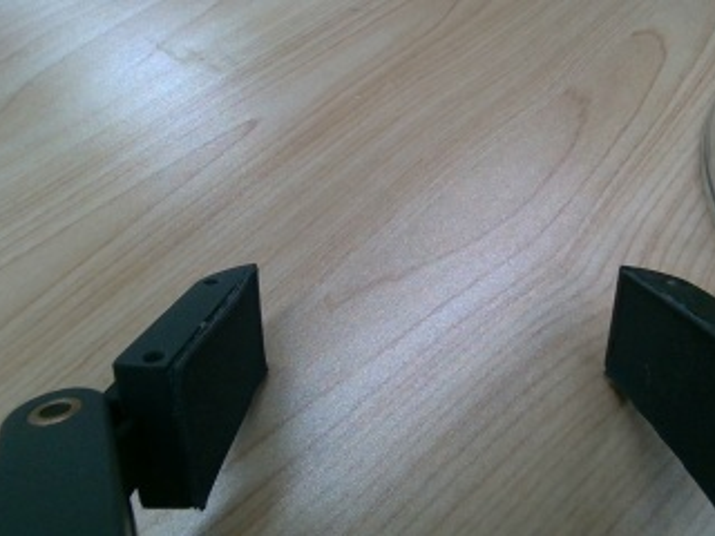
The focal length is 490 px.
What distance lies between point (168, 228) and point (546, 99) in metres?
0.11

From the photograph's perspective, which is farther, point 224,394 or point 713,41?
point 713,41

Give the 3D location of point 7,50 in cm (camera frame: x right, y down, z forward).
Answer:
(-11.1, -6.9, 16.1)

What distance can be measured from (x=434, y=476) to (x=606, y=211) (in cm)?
7.7

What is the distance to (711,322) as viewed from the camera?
6.4 cm

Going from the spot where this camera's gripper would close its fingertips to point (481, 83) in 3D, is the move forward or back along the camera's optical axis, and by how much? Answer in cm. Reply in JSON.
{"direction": "forward", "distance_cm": 3.0}

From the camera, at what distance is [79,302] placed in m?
0.11

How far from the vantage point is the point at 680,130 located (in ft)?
0.42

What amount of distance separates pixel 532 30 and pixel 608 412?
121 mm

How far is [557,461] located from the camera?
0.296 feet

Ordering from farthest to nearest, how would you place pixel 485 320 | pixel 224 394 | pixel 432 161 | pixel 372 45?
pixel 372 45 > pixel 432 161 > pixel 485 320 > pixel 224 394

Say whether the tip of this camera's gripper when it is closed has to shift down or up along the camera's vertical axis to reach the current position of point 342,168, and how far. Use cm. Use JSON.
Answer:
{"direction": "up", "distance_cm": 3.3}

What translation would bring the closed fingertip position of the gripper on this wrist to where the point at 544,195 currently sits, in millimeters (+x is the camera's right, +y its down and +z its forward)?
(29, -25, 9)

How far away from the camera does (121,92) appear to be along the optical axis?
0.485 ft

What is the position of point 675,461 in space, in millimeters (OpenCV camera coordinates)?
(61, 37, 89)

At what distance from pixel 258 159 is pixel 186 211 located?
0.076 ft

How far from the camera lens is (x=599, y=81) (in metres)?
0.14

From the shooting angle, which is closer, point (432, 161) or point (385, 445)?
point (385, 445)

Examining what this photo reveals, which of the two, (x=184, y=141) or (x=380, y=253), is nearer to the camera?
(x=380, y=253)

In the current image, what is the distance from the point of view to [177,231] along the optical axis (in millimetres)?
122

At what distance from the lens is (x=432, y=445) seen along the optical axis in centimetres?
9.4

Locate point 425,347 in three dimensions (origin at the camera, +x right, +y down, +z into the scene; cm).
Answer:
(1.5, 1.7, 10.3)

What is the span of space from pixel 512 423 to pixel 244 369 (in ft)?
0.17

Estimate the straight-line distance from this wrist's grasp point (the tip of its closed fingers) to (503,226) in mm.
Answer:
25

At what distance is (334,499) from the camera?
0.09 metres

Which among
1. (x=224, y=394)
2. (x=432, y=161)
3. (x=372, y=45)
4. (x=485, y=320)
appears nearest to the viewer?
(x=224, y=394)

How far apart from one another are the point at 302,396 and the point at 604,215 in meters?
0.08
